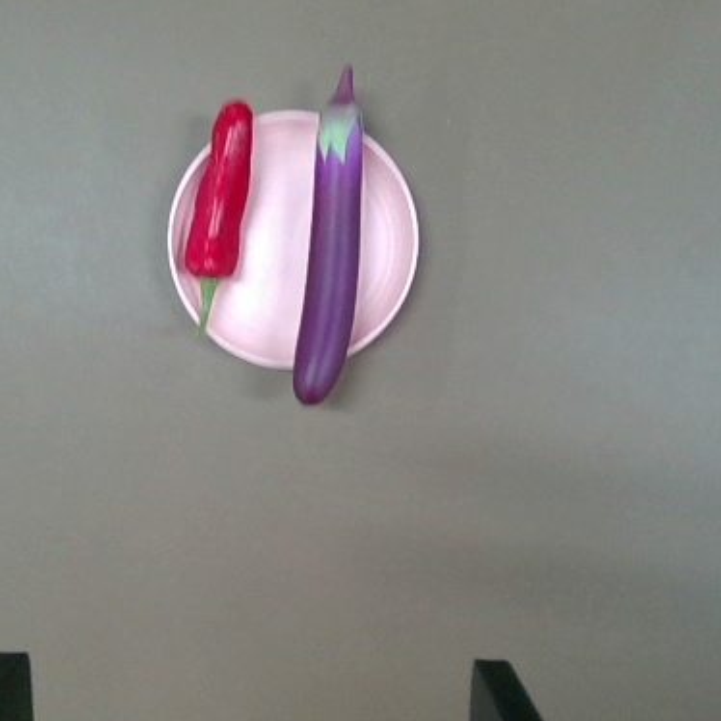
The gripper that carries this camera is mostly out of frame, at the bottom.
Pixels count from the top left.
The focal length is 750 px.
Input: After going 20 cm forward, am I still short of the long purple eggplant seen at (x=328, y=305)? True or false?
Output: true
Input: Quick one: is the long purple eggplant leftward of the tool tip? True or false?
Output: false
